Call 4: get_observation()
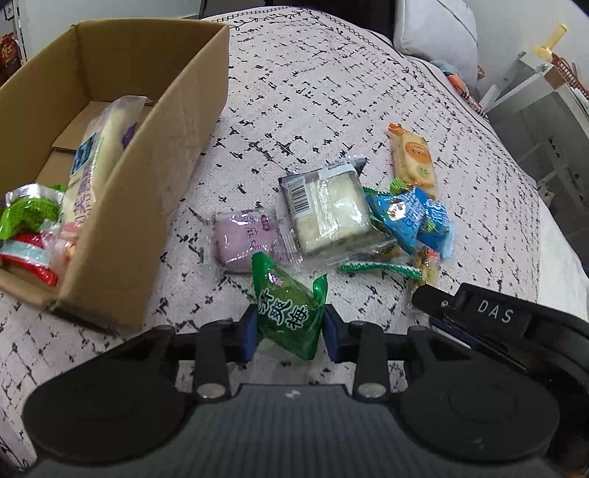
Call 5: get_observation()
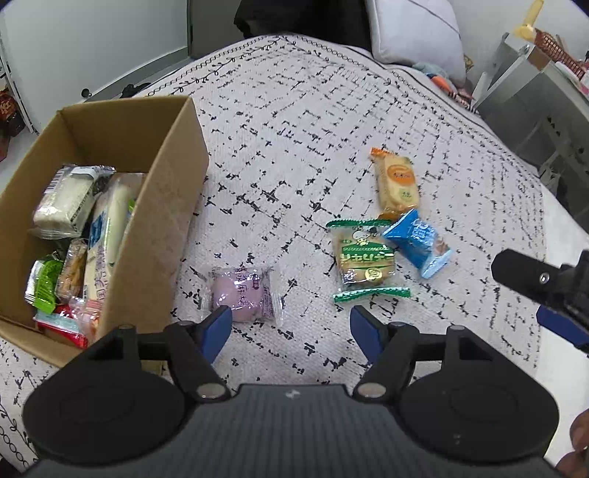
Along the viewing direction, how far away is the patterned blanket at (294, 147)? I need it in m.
About 0.289 m.
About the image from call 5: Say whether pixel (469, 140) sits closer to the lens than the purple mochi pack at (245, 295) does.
No.
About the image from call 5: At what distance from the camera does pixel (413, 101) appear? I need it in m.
About 0.383 m.
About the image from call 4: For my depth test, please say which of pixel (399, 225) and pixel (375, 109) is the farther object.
Pixel (375, 109).
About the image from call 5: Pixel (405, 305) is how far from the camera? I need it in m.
About 0.213 m.
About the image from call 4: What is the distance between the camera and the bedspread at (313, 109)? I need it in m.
About 0.259 m.
